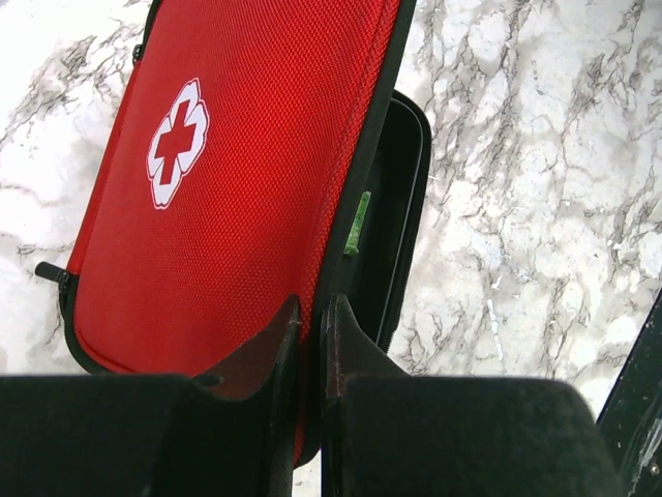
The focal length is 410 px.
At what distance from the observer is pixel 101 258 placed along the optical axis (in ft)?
0.81

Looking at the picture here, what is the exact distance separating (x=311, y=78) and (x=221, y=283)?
0.08m

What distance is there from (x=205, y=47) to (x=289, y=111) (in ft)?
0.28

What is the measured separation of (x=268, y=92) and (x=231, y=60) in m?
0.04

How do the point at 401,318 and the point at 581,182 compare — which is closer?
the point at 401,318

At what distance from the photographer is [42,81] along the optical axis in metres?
0.36

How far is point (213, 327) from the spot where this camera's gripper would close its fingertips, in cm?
4.3

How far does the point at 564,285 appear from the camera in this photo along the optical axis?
438 mm

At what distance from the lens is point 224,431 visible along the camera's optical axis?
39 millimetres

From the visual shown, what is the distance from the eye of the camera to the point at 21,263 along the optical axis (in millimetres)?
335

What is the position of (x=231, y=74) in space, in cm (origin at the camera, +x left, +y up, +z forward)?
(4.5, 7.8, 17.5)

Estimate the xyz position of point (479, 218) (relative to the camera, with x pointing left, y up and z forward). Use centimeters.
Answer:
(-15.2, 3.7, 42.6)

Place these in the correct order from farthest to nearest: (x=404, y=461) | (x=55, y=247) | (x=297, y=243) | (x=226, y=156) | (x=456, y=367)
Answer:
(x=456, y=367) > (x=55, y=247) > (x=226, y=156) > (x=297, y=243) > (x=404, y=461)

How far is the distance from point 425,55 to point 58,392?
1.568ft

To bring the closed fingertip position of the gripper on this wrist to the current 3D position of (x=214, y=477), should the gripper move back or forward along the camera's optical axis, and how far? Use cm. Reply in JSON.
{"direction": "back", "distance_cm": 11.3}

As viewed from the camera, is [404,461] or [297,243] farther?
[297,243]

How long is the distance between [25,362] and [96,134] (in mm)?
203

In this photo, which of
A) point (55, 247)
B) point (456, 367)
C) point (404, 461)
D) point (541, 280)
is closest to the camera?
point (404, 461)

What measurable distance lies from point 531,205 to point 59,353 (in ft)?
1.56

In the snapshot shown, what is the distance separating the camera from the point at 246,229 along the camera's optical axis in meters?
0.15

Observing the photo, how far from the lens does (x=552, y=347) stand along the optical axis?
426mm

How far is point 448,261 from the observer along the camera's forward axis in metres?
0.41

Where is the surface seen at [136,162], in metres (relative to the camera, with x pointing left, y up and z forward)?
(0.116, 0.053, 0.234)

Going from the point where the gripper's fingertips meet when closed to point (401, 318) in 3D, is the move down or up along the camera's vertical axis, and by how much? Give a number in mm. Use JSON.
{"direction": "down", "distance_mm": 44}

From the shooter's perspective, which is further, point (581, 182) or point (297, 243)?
point (581, 182)

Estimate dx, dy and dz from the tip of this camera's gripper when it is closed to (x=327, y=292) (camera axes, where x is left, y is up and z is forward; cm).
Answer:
(-0.5, 0.6, -2.1)

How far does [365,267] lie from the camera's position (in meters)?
0.38
